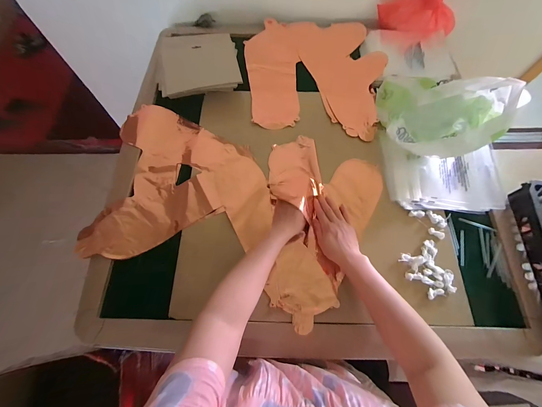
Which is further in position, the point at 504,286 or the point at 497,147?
the point at 497,147

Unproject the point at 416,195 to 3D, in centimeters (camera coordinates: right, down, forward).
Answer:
(33.4, -1.8, 57.5)

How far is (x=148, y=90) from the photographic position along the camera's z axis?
0.715 meters

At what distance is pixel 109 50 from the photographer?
104.9cm

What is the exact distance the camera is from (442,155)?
0.568 meters

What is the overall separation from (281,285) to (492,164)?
0.572 m

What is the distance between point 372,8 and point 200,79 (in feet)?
1.918

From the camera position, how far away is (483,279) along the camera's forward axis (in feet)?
1.716

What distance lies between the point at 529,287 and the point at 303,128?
59.4 centimetres

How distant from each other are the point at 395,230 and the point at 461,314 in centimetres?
19.6

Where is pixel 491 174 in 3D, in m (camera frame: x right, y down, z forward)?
(0.516, -0.067, 0.585)

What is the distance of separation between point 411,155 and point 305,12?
57.8 cm

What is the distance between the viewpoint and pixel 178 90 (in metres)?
0.644

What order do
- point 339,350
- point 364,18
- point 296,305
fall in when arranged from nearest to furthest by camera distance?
point 296,305 < point 339,350 < point 364,18

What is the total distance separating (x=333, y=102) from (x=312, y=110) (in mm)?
70

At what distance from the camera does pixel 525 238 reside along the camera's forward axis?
0.565 meters

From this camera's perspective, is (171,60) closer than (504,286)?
No

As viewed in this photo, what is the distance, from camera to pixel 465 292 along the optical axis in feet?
1.653

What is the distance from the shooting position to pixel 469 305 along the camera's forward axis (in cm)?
49.7

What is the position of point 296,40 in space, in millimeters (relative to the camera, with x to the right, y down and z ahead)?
(82, -516, 792)

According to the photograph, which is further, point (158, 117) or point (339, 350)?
point (158, 117)

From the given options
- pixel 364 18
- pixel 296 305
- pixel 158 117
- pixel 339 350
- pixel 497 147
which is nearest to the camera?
pixel 296 305

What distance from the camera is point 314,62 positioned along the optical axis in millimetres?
765
